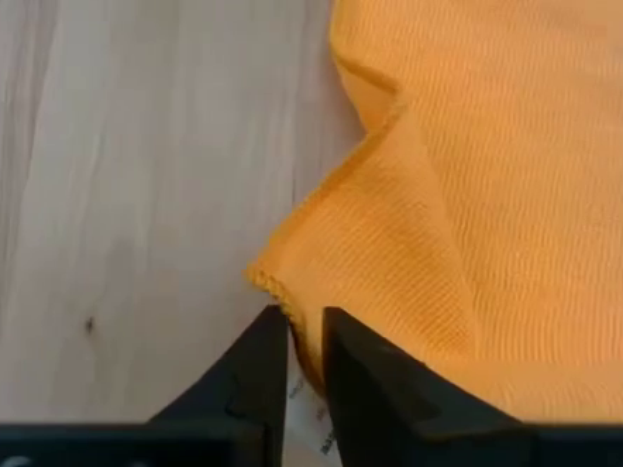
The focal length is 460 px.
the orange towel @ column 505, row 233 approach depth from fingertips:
0.043 m
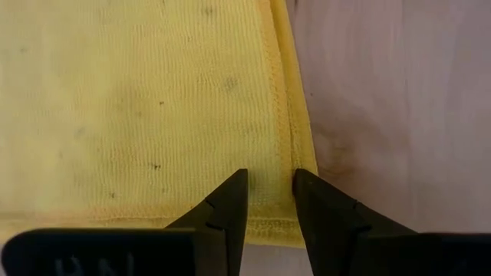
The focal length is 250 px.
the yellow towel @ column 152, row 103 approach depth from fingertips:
0.021 m
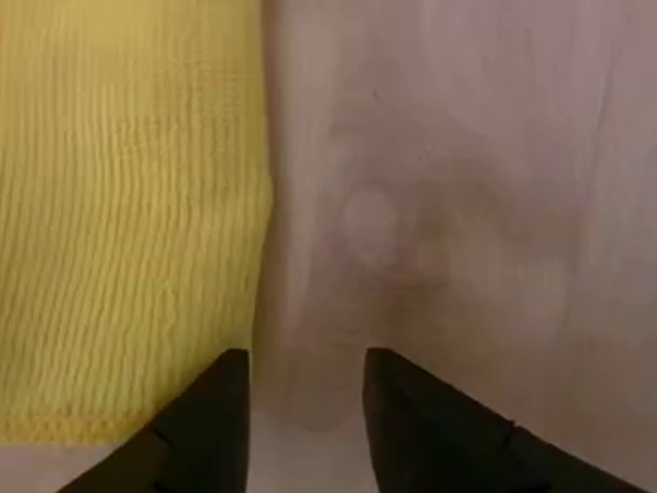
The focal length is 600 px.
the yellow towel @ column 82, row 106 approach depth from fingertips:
0.024 m
